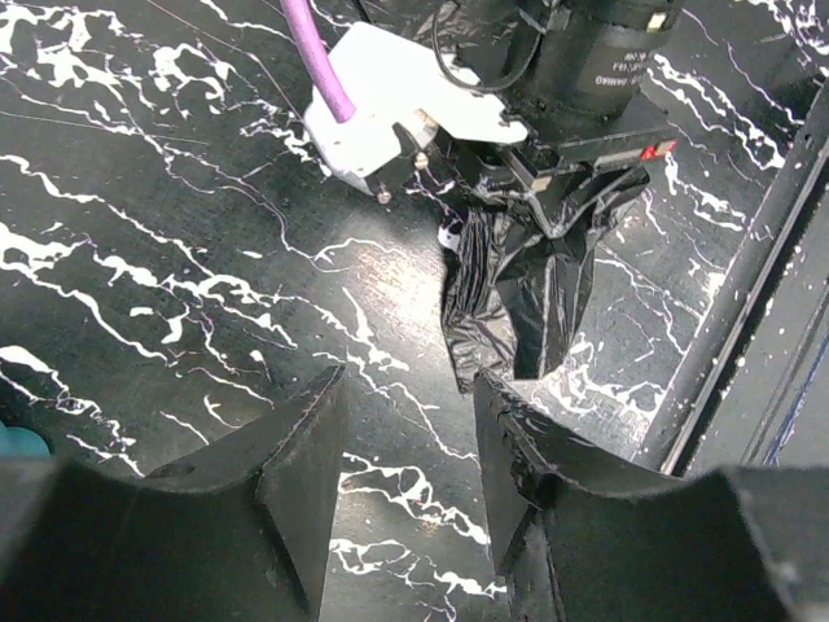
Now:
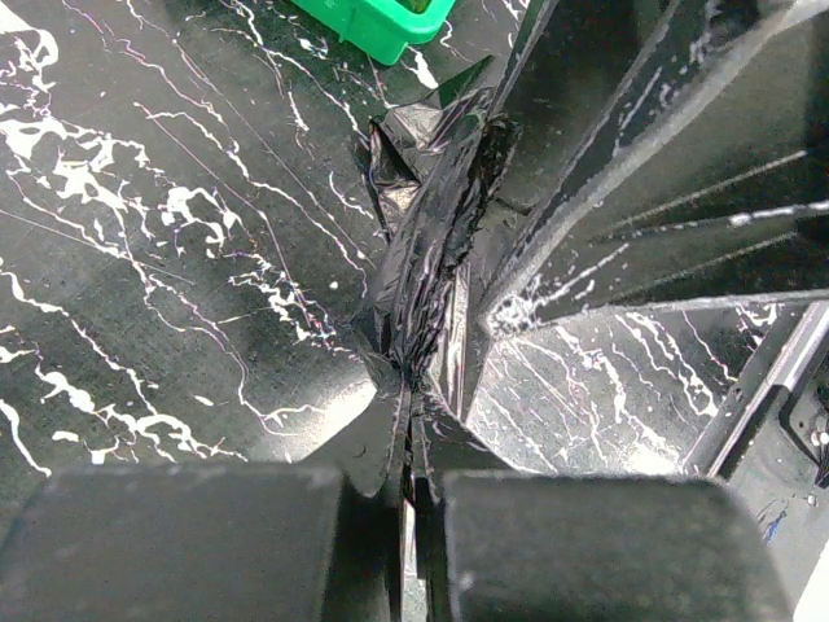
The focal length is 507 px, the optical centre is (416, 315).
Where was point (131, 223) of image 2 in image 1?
[129, 97]
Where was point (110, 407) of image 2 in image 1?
[171, 278]
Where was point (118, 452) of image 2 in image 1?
[191, 317]
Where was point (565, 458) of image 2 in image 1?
[622, 240]
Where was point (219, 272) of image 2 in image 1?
[229, 127]
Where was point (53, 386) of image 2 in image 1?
[114, 269]
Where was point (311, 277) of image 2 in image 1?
hidden
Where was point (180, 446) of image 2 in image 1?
[244, 300]
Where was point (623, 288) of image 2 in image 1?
moved
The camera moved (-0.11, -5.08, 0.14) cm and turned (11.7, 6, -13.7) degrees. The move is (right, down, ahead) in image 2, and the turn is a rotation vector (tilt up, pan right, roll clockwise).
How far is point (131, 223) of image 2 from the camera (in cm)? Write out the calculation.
Same point in image 1: (129, 97)
Lens distortion: small
With the camera's turn undone = (129, 97) rotated by (-11.7, -6, 13.7) degrees = (129, 136)
Shift in y = 136 - 223 = -87 px
Pixels from centre = 136 - 315 = -179 px
Depth = (focal length * move down - pixels from centre * move ahead) / shift = (507 * (-5.08) - (-179) * 0.14) / (-87) = (-2575.56 - (-25.06)) / (-87) = -2550.5 / (-87) = 29.3 cm
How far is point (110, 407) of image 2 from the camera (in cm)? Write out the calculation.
Same point in image 1: (171, 278)
Lens distortion: small
With the camera's turn undone = (171, 278) rotated by (-11.7, -6, 13.7) degrees = (108, 315)
Shift in y = 315 - 407 = -92 px
Pixels from centre = 315 - 315 = 0 px
Depth = (focal length * move down - pixels from centre * move ahead) / shift = (507 * (-5.08) - 0 * 0.14) / (-92) = (-2575.56 - 0) / (-92) = -2575.56 / (-92) = 28.0 cm
